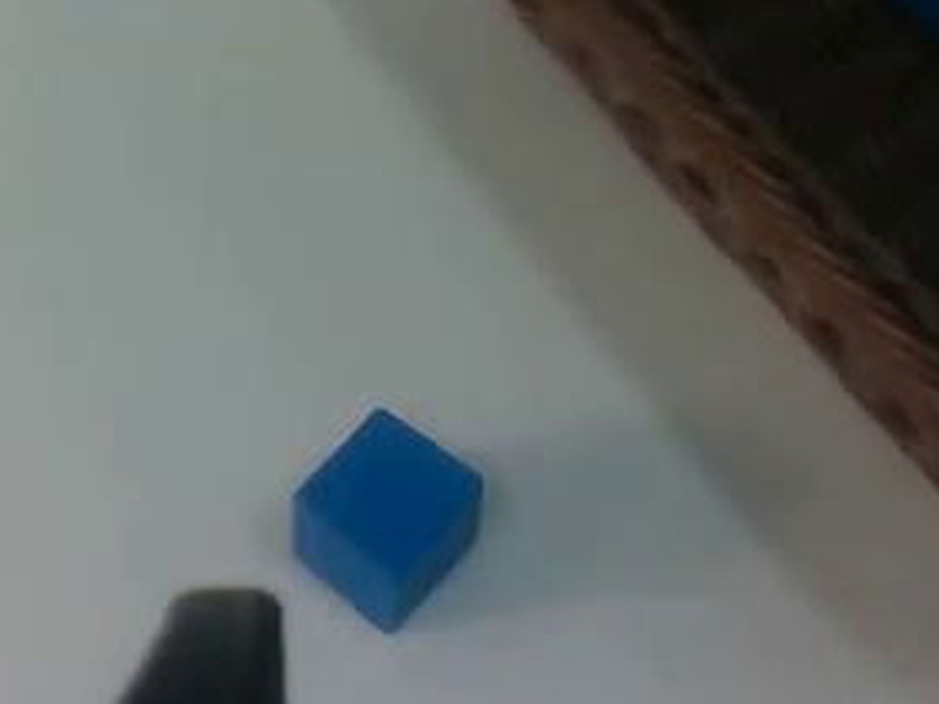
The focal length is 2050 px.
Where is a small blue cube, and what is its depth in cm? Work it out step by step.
Position in the image: (383, 517)
Endpoints: (329, 581), (444, 450)
Span in pixels = √((444 - 329)² + (581 - 450)²) = 174 px
Real span ≈ 3.6 cm
Distance = focal length × real span / span in pixels = 2050 × 3.6 / 174 = 42.4 cm
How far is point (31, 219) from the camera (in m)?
0.496
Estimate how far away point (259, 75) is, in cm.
52.8
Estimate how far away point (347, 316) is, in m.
0.480
